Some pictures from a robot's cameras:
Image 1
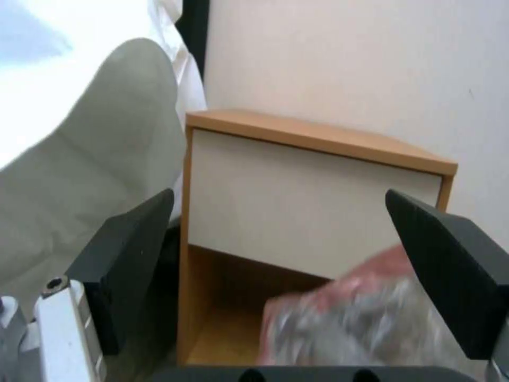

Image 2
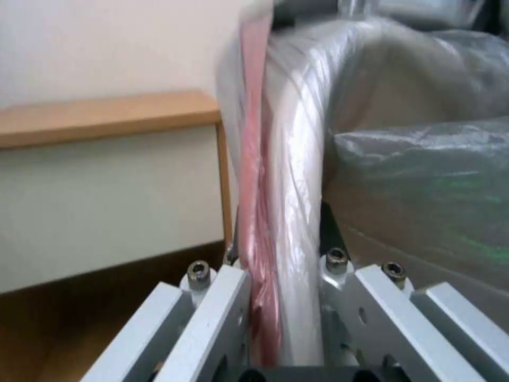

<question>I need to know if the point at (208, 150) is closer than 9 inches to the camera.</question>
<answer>no</answer>
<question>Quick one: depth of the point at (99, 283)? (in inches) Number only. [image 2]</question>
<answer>27.7</answer>
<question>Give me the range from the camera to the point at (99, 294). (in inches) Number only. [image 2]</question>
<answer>27.4</answer>
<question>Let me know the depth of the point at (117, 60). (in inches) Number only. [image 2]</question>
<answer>24.0</answer>
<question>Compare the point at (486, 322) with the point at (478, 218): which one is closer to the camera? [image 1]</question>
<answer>point at (486, 322)</answer>
